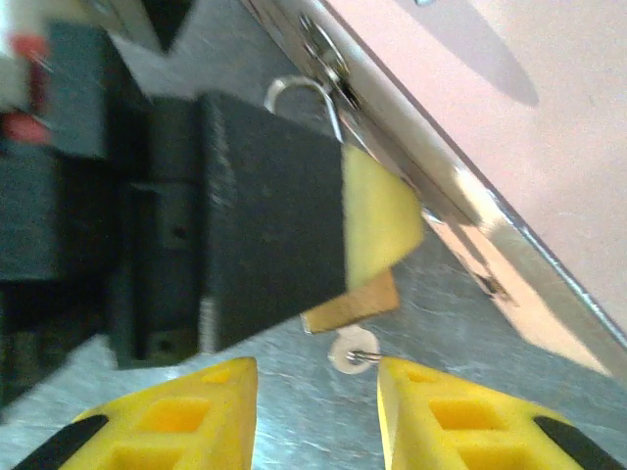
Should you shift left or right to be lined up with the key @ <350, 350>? right
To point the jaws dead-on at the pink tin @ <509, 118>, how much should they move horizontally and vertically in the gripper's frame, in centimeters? 4.1 cm right and 5.8 cm up
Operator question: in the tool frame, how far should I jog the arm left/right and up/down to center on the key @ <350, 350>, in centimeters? 1.4 cm right and 4.5 cm down
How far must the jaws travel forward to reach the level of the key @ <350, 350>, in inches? 2.3 in
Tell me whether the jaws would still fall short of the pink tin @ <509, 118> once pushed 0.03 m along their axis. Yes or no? no
